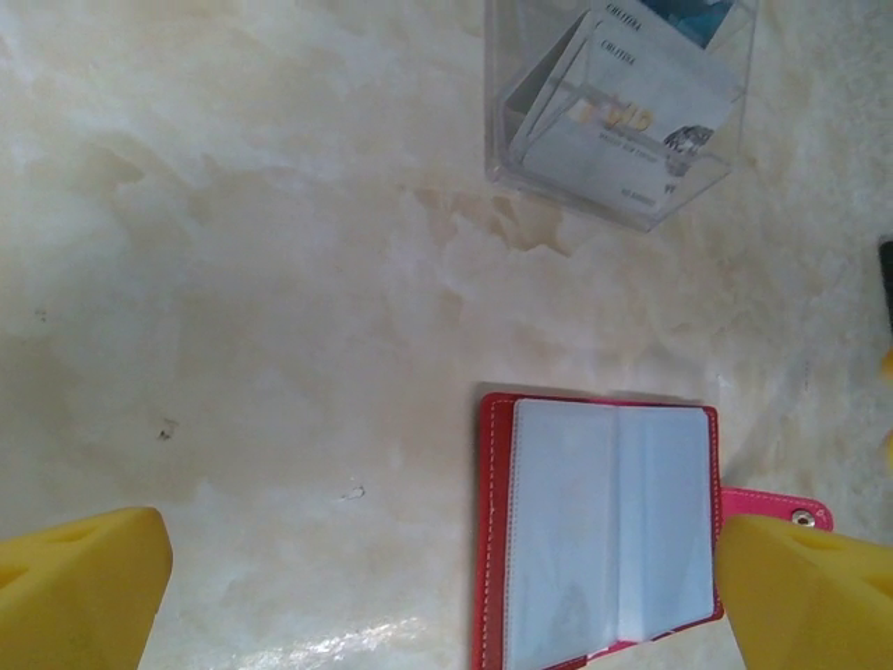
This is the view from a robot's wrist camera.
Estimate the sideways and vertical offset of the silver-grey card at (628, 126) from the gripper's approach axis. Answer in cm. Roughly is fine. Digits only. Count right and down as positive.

[7, -5]

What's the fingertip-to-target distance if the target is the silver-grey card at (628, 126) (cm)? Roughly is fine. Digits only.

19

